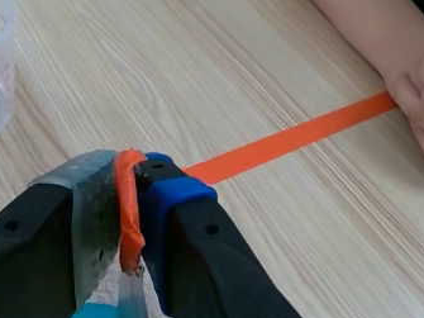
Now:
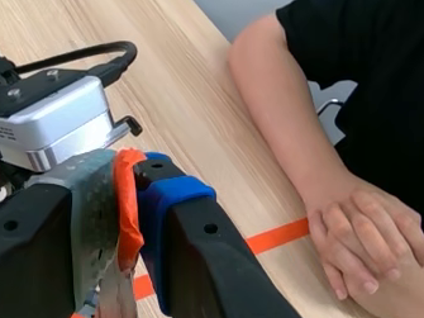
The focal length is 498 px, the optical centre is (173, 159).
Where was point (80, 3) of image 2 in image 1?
out of view
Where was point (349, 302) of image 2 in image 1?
out of view
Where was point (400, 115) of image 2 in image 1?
out of view
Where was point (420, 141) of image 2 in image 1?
out of view
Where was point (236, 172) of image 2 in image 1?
[289, 47]
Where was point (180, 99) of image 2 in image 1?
out of view
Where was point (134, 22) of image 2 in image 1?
out of view
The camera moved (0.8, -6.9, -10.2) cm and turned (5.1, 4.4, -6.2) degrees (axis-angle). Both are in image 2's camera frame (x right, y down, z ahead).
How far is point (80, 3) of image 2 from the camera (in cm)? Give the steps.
In image 1: out of view, so can't triangulate
Depth ≈ 72.0 cm
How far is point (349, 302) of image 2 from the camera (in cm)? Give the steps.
In image 1: out of view, so can't triangulate
Depth ≈ 51.0 cm
